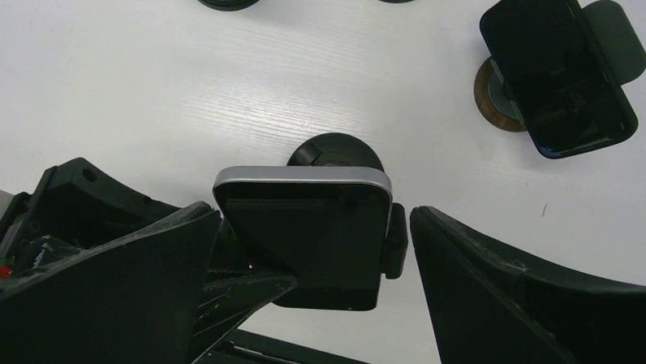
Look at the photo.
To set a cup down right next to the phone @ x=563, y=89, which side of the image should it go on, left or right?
right
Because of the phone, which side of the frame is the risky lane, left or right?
right
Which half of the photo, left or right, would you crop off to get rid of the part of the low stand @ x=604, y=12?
right
